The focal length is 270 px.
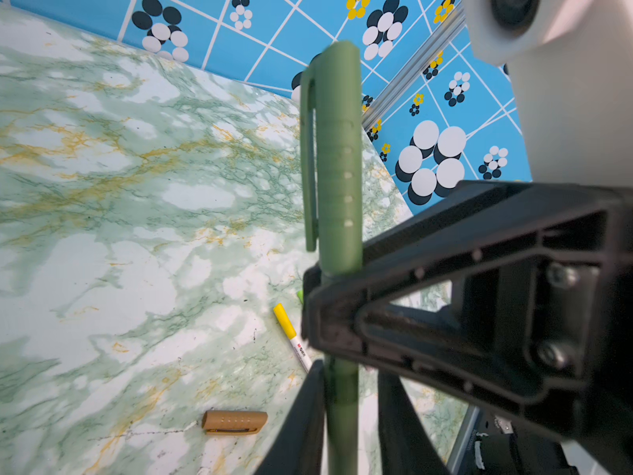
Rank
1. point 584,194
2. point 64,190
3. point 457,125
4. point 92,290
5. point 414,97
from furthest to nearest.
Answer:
point 414,97
point 457,125
point 64,190
point 92,290
point 584,194

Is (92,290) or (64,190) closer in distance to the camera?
(92,290)

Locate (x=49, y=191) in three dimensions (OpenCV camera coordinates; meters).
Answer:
(-0.240, -0.041, 0.276)

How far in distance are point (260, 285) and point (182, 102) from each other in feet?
0.934

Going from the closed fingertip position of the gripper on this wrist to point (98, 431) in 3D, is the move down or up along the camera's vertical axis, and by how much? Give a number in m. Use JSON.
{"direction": "down", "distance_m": 0.085}

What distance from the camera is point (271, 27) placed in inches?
19.40

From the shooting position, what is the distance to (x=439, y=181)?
710mm

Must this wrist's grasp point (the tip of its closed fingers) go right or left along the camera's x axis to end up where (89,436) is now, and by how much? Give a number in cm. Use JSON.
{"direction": "left", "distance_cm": 17.0}

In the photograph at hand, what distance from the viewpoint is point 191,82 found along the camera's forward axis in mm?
448

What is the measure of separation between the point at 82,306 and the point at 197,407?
124 millimetres

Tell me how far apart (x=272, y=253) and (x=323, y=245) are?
31.6 centimetres

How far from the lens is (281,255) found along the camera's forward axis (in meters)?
0.393

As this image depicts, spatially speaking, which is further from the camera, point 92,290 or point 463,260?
point 92,290

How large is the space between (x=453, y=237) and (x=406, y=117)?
80.7 cm

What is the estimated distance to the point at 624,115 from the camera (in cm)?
5.9

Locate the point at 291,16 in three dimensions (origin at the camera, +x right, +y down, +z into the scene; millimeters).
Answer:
(-46, -392, 491)

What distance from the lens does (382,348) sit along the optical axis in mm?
74

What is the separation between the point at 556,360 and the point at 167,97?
1.611 feet

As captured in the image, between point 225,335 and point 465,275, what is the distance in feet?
0.933

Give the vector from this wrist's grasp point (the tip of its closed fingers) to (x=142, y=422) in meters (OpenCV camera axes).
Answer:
(-0.147, 0.090, 0.144)

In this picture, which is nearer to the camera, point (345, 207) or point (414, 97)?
point (345, 207)

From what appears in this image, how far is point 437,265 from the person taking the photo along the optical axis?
6.7 cm

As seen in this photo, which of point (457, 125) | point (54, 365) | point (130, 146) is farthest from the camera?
point (457, 125)

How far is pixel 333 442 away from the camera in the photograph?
85 millimetres

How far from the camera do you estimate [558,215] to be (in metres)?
0.055

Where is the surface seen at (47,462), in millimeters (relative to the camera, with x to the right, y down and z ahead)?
(-171, 135, 209)

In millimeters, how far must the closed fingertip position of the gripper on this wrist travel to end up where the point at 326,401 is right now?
15
